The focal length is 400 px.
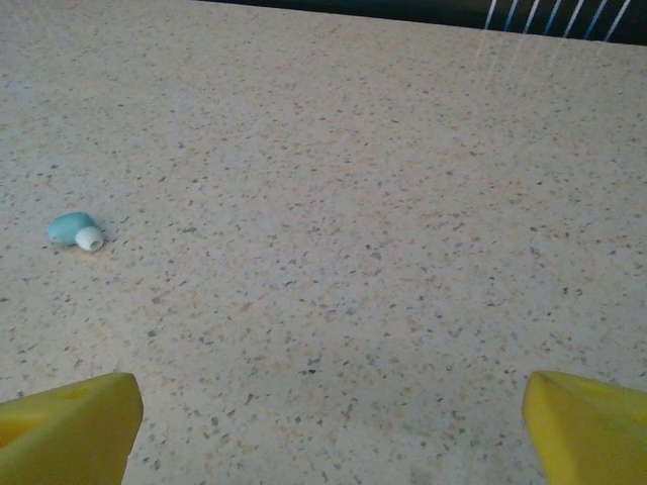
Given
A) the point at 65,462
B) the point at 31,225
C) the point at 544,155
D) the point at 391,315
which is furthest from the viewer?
the point at 544,155

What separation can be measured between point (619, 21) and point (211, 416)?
465mm

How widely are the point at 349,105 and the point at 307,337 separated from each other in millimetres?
183

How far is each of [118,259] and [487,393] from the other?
0.187m

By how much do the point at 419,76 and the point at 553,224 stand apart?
0.165m

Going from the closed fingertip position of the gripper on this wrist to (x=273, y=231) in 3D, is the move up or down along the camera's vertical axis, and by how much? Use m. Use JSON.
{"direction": "up", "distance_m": 0.043}

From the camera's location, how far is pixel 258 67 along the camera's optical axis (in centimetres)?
32.0

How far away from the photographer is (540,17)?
1.219 feet

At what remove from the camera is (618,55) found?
1.113 feet

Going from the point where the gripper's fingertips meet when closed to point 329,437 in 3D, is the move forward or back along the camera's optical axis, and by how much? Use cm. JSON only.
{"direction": "forward", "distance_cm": 6.0}

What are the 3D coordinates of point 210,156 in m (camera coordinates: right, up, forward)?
(-0.073, 0.058, 0.253)

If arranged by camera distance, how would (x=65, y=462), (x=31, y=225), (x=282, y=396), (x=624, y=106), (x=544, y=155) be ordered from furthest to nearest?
(x=624, y=106) > (x=544, y=155) > (x=31, y=225) > (x=282, y=396) > (x=65, y=462)

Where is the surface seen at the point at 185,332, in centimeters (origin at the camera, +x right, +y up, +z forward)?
(-6.3, -3.9, 17.9)

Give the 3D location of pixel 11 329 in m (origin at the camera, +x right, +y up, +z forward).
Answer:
(-0.143, -0.038, 0.179)

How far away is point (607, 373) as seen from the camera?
169 mm

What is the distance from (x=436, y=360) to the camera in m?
0.172

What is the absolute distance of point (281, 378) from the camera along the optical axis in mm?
167

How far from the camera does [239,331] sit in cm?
17.9

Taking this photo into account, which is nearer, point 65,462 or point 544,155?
point 65,462

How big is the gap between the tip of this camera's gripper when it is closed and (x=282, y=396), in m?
0.077

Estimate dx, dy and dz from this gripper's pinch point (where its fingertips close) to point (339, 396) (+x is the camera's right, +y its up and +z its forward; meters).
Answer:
(0.004, -0.027, 0.069)

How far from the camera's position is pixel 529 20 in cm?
37.5

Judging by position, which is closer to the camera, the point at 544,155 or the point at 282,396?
the point at 282,396

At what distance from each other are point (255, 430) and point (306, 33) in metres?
0.334

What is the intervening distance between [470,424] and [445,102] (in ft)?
0.741

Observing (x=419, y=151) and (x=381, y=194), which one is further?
(x=419, y=151)

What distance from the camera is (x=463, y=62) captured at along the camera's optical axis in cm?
32.9
